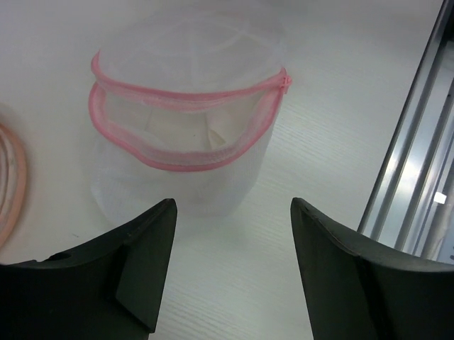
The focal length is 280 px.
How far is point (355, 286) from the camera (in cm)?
7.1
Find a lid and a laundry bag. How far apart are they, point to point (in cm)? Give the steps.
Lid: at (218, 45), depth ~ 31.4 cm
Laundry bag: at (191, 85), depth ~ 30.7 cm
Offset in the image plane ~ 5.6 cm
Depth offset = 31.4 - 30.7 = 0.7 cm
Total distance = sqrt(offset in the image plane**2 + depth offset**2) = sqrt(5.6**2 + 0.7**2) = 5.6 cm
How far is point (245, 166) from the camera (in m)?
0.302
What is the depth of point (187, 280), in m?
0.286
